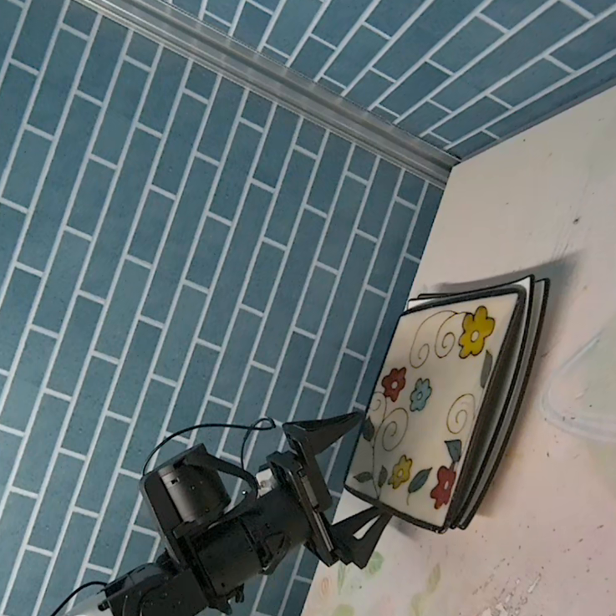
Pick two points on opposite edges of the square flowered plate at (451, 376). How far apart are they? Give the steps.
Actual size ≈ 21.9 cm
Opposite edges: (407, 520), (480, 288)
Apparent size = √((480 − 407)² + (520 − 288)²) = 243 px
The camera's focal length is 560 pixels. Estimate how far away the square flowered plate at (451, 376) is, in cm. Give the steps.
Depth = focal length × actual size ÷ apparent size = 560 × 21.9 ÷ 243 = 50.5 cm
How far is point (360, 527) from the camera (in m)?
0.56
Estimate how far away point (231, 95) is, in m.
0.76
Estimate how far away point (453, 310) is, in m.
0.57
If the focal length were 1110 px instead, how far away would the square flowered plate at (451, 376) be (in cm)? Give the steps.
Depth = focal length × actual size ÷ apparent size = 1110 × 21.9 ÷ 243 = 100.0 cm
